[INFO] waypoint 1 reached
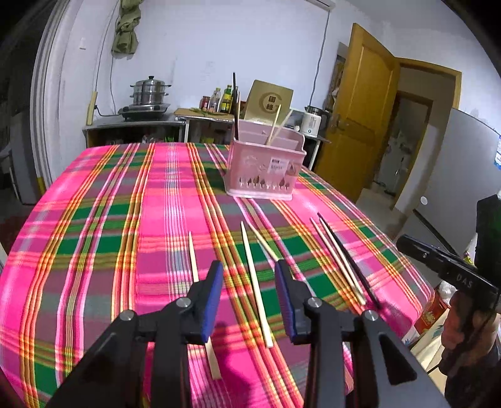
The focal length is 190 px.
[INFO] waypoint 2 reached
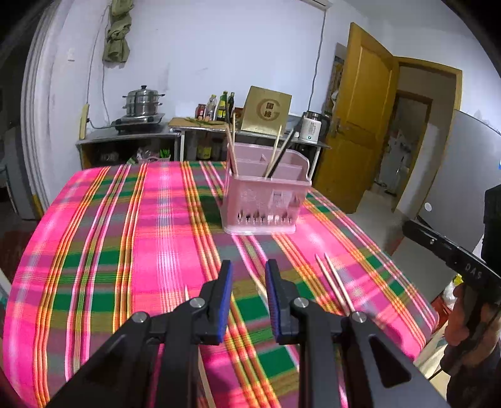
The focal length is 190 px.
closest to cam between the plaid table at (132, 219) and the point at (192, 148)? the plaid table at (132, 219)
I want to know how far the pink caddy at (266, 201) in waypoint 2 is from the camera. 326 mm
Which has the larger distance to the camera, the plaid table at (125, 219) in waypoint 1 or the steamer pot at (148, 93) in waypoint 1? the steamer pot
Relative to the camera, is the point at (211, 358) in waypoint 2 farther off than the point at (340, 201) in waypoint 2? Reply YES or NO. NO
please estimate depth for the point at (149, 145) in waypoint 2 1083 mm
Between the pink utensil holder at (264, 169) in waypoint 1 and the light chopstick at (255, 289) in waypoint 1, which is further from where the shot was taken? the pink utensil holder
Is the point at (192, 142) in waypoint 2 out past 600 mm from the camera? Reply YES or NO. YES
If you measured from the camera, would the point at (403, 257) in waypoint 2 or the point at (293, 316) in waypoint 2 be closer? the point at (293, 316) in waypoint 2
